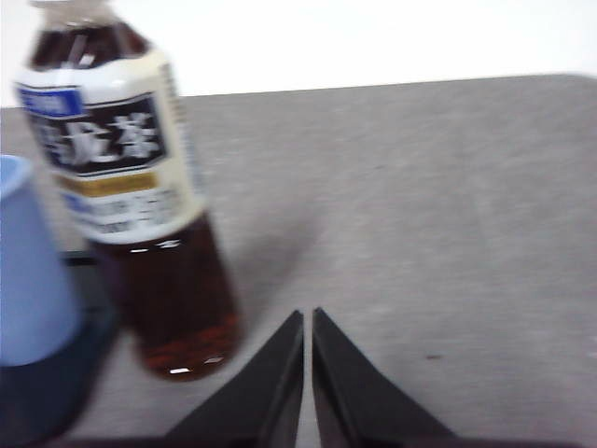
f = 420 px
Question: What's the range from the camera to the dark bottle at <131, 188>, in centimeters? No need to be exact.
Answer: About 17 cm

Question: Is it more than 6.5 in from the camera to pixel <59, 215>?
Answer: Yes

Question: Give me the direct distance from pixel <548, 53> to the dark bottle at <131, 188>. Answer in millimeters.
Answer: About 693 mm

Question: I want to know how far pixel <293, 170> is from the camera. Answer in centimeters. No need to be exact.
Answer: About 45 cm

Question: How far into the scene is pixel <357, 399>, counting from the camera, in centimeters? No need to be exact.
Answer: About 8 cm

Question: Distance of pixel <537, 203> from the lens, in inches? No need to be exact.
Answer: About 15 in

